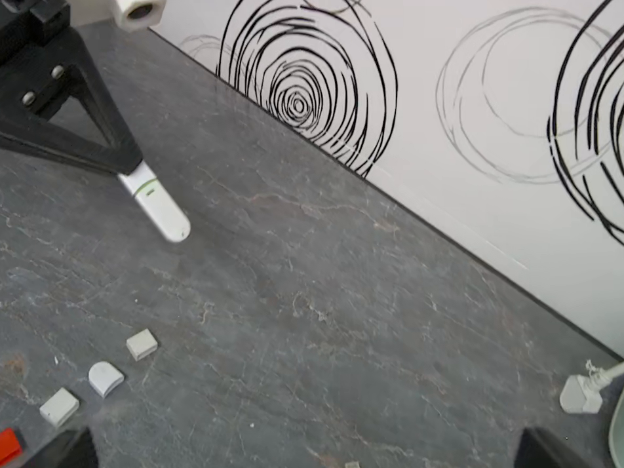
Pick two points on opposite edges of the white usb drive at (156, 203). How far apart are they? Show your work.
Actual span ≈ 4.9 cm
Opposite edges: (133, 172), (183, 240)
Span in the image = √((183 − 133)² + (240 − 172)²) = 84 px
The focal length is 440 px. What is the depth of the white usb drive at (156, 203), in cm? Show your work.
Depth = focal length × actual span ÷ span in the image = 440 × 4.9 ÷ 84 = 25.7 cm
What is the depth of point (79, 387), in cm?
31.4
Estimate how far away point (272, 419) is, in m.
0.34
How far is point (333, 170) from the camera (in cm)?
60.9
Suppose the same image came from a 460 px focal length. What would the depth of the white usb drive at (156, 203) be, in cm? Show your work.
Depth = focal length × actual span ÷ span in the image = 460 × 4.9 ÷ 84 = 26.8 cm
